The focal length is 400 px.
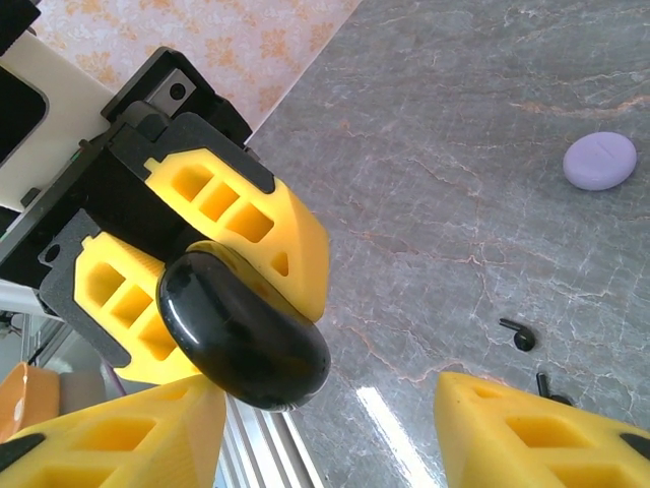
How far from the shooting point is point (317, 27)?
2.322 ft

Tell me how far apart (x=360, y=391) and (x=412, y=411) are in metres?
0.057

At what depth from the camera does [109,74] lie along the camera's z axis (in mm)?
599

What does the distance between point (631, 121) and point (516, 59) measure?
0.459 feet

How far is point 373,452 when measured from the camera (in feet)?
1.159

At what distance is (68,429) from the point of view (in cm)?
6.4

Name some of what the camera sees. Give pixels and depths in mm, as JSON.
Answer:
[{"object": "black earbud", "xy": [518, 336], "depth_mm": 310}, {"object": "closed round lavender case", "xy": [600, 161], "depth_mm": 311}]

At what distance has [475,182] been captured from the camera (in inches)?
15.46

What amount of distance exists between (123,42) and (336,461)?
62.9 centimetres

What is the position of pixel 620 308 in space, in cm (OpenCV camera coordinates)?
(21.1, 4.9, 28.6)

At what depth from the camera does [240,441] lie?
1.473ft

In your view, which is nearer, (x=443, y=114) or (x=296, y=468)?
(x=296, y=468)

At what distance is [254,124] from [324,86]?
20.3cm

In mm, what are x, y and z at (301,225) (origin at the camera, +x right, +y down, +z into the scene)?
(-8, -4, 109)

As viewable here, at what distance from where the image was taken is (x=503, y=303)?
13.18 inches

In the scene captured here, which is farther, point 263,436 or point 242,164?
point 263,436

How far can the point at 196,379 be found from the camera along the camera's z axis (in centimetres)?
8.4

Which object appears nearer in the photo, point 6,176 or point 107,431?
point 107,431
